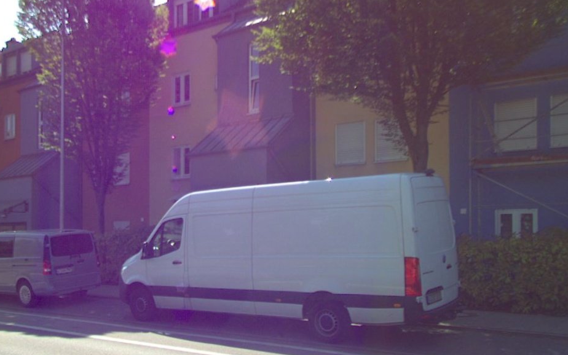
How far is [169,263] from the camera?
11.9 meters

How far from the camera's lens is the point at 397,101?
1598 centimetres

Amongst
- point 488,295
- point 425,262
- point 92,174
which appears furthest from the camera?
point 92,174

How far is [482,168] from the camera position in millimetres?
16610

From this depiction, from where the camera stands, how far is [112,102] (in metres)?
20.2

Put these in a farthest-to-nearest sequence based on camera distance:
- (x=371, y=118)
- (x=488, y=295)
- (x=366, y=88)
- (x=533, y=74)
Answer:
(x=371, y=118) → (x=533, y=74) → (x=366, y=88) → (x=488, y=295)

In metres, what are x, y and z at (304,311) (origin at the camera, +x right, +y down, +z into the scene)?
(0.32, 2.18, 10.34)

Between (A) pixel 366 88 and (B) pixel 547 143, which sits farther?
(B) pixel 547 143

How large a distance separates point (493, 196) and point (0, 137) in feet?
75.2

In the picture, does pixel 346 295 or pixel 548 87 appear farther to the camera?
pixel 548 87

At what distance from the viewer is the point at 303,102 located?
1940 cm

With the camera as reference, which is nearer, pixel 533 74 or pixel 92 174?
pixel 533 74

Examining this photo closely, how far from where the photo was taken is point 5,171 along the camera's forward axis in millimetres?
28652

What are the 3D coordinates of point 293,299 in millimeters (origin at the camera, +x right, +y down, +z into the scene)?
(144, 2010, 10447)

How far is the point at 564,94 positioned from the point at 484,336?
8160 millimetres

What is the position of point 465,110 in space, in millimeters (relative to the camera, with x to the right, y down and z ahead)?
(4675, -1678, 17626)

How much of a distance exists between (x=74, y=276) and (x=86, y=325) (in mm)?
3378

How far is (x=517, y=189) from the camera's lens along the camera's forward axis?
16.8 meters

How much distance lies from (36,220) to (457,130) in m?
15.7

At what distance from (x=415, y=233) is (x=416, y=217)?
0.75 ft

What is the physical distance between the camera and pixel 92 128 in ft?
69.2

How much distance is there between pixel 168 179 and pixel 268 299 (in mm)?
13144

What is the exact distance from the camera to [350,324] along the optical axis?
9984 millimetres
